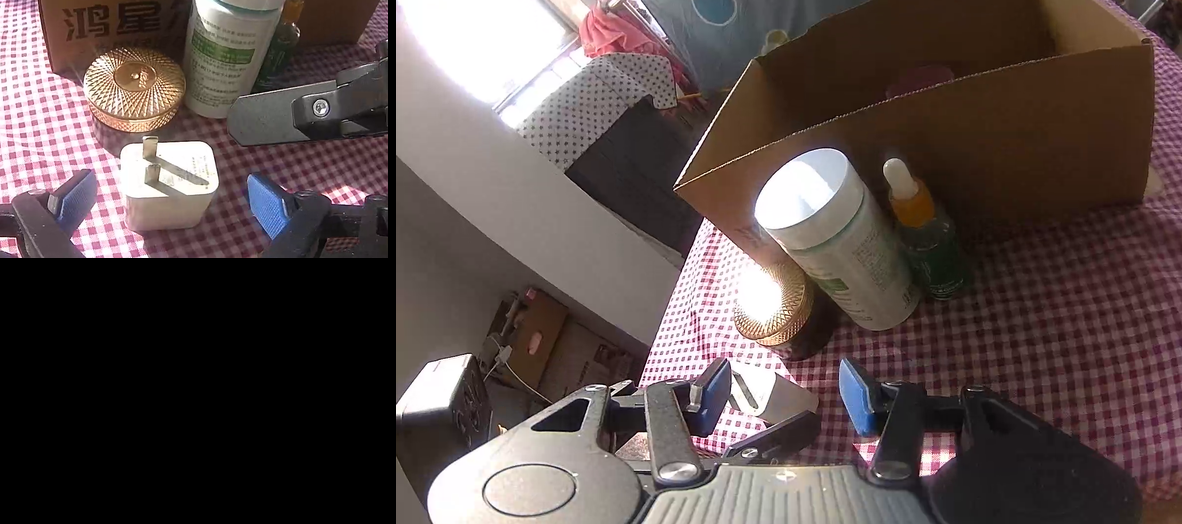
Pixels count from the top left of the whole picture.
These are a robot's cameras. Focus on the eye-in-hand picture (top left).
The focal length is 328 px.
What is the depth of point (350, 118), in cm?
8.4
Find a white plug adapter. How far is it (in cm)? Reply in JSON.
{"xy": [169, 187], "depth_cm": 13.2}
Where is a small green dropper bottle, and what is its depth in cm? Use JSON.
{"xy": [284, 44], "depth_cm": 20.1}
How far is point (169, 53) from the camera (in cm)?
24.1
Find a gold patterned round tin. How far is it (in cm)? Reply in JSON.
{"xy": [134, 87], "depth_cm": 17.0}
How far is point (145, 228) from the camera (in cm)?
15.4
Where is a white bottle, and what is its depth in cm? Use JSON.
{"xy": [232, 31], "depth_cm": 16.0}
